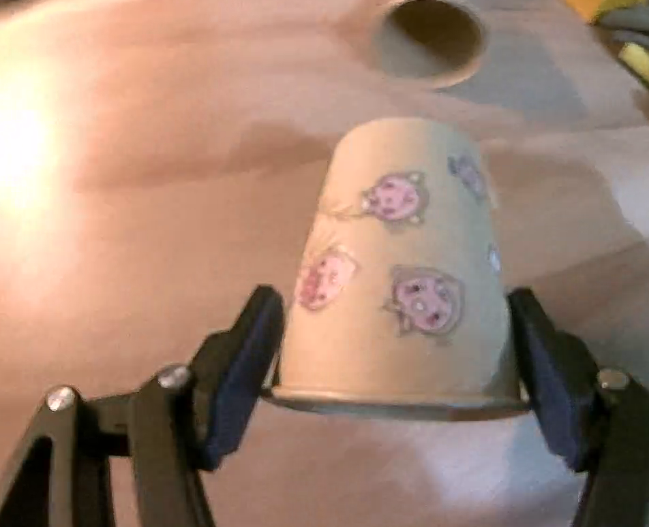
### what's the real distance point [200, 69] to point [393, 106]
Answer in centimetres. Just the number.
13.1

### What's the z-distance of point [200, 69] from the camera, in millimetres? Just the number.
246

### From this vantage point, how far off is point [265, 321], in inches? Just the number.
4.2

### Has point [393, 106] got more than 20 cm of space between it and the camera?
Yep

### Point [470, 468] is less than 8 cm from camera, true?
Nope

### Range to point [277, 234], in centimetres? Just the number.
21.2

